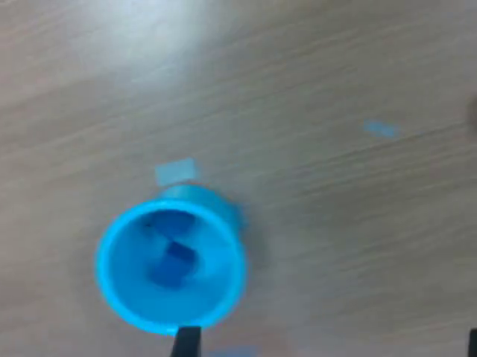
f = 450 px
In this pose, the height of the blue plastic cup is 75 mm.
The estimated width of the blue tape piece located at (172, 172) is 17 mm.
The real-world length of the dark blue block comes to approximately 37 mm.
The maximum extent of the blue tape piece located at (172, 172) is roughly 33 mm.
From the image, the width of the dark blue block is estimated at 26 mm.
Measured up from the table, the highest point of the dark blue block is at 24 mm.
